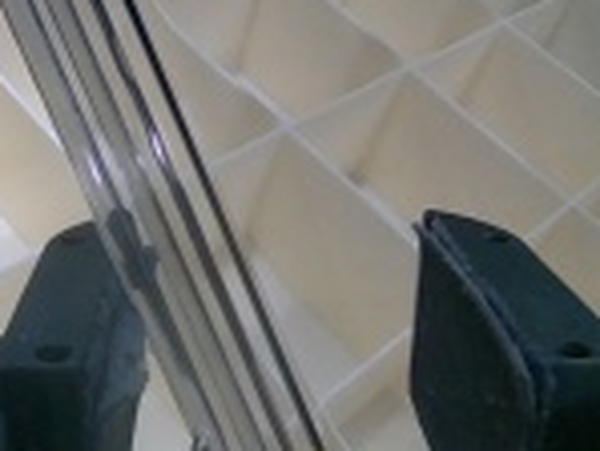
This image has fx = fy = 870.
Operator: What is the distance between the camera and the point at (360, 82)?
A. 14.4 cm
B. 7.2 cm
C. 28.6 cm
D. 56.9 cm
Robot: C
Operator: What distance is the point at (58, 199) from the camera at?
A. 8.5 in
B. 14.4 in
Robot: A
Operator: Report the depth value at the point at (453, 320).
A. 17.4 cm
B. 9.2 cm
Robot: B
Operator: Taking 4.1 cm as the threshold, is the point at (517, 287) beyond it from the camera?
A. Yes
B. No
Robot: A
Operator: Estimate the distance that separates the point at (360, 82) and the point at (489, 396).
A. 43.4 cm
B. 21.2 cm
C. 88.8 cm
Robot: B
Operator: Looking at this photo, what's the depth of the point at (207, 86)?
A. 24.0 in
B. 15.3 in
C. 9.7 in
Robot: C
